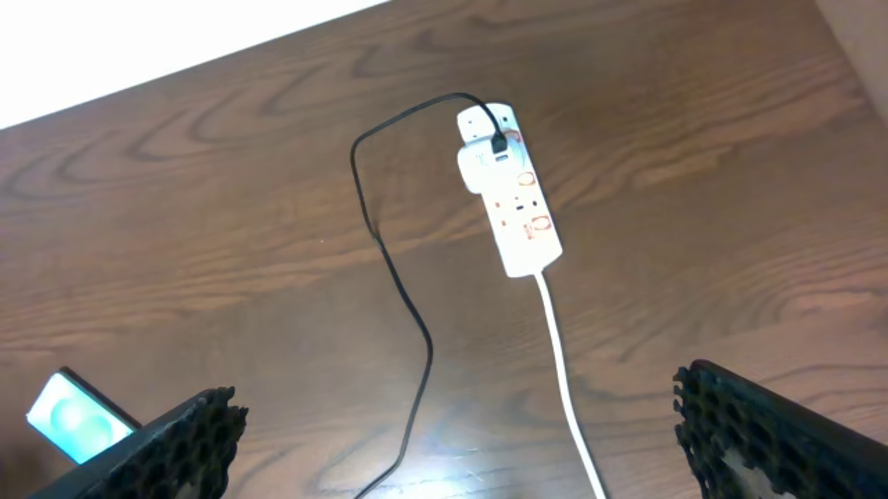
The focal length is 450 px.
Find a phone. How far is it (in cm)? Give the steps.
Location: (75, 416)
Edges: (58, 447), (100, 394)
Apparent size = √((100 − 58)² + (447 − 394)²) = 68 px
Real size ≈ 7.7 cm
Depth = focal length × real size / apparent size = 450 × 7.7 / 68 = 51.0 cm
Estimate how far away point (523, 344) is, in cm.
49.1
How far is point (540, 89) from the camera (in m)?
0.552
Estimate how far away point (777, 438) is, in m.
0.065
